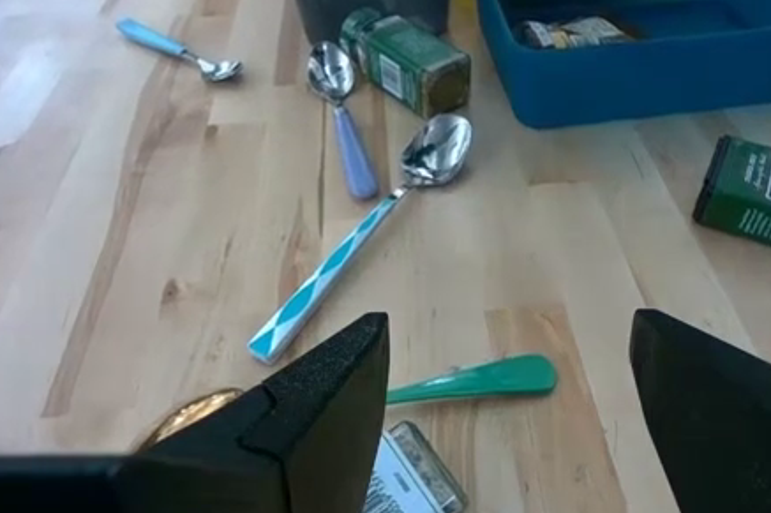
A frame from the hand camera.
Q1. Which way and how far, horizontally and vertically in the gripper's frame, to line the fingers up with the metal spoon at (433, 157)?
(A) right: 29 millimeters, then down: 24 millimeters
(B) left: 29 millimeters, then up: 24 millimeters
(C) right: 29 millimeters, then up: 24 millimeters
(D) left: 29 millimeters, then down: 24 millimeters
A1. D

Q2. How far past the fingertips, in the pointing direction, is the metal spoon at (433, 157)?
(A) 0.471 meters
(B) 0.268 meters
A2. B

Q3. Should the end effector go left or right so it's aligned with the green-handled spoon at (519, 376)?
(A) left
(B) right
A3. B

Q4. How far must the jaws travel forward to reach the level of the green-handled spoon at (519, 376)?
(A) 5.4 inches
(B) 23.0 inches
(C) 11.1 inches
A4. A

